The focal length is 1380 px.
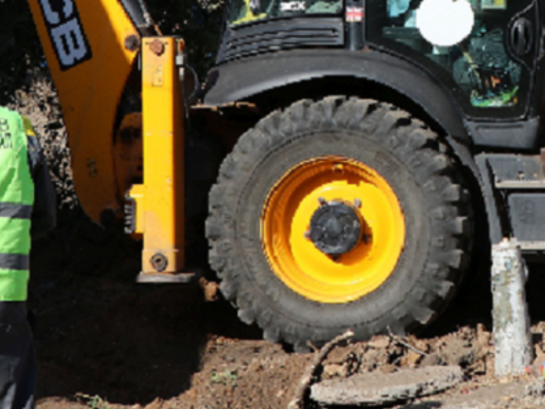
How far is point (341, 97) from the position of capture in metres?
7.40

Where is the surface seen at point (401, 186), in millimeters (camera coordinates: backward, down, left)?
(-7238, -96, -681)

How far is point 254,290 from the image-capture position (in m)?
7.53

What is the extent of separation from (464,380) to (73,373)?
212cm

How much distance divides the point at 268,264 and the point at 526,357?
153 centimetres

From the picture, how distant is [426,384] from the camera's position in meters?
6.72

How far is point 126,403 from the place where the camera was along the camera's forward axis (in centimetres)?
723

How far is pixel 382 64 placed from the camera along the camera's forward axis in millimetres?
7320

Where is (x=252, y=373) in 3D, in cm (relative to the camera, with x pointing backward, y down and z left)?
(-722, 87, 10)

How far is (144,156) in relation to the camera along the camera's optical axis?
24.0 feet

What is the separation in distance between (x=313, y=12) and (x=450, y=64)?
2.67ft

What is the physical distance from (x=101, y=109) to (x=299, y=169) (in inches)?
46.6

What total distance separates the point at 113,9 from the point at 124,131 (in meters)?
0.68

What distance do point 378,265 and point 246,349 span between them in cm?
92

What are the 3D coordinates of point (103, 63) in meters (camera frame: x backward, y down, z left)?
(-7.74, -0.78, 0.93)

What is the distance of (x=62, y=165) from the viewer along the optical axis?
38.2 feet

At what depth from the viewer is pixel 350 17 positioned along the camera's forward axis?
24.2ft

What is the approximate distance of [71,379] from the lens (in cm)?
745
